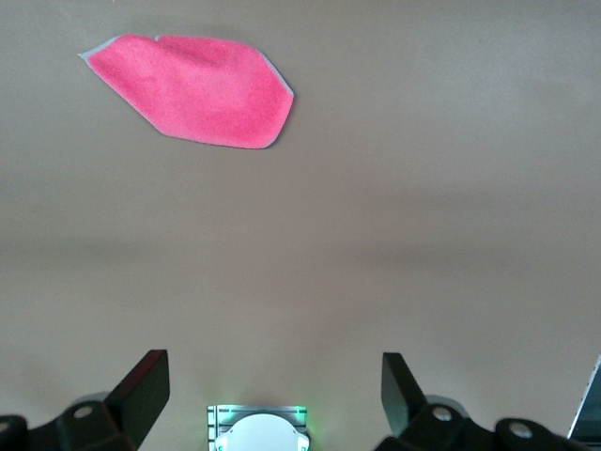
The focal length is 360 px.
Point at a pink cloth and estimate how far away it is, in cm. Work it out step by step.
Pixel: (205, 89)
Opposite edges: (95, 72), (291, 103)
Span in the image = √((291 − 95)² + (103 − 72)²) = 198 px
True span ≈ 28.1 cm
Depth = focal length × true span ÷ span in the image = 360 × 28.1 ÷ 198 = 51.1 cm
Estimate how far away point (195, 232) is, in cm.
59.5
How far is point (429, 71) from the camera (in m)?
0.532
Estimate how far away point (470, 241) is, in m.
0.620
